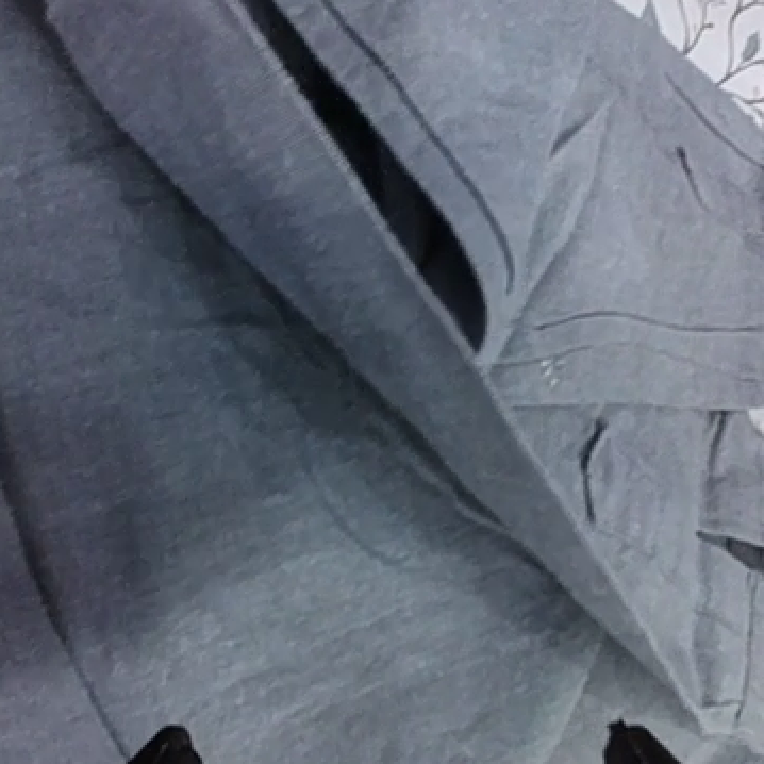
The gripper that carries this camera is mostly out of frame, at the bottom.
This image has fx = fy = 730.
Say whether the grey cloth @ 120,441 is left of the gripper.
Yes
